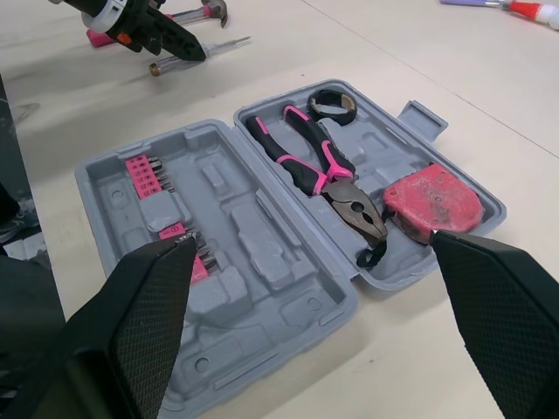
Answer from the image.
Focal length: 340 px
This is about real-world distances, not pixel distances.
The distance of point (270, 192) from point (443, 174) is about 0.13 m.
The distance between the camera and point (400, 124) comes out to 0.29 m.
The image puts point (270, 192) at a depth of 0.24 m.
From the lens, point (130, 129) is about 0.31 m away.
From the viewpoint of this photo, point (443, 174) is 0.25 m away.
